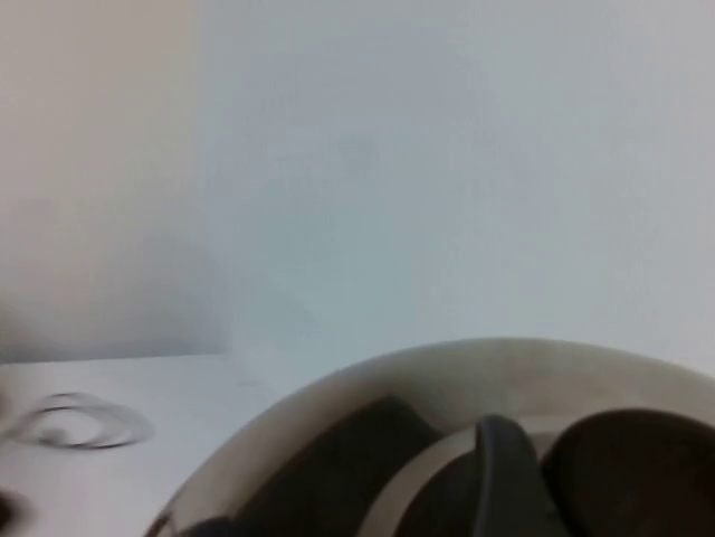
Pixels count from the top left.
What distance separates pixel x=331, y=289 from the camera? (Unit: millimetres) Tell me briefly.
703 millimeters or so.
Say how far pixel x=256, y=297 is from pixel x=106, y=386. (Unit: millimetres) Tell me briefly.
Just about 209 millimeters.
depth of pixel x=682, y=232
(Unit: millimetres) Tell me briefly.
500 millimeters or so.
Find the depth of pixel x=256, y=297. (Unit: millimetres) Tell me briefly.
Roughly 758 millimeters.
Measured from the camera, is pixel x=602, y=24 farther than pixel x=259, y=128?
no
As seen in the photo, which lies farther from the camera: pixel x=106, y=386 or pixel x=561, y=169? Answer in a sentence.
It would be pixel x=106, y=386.
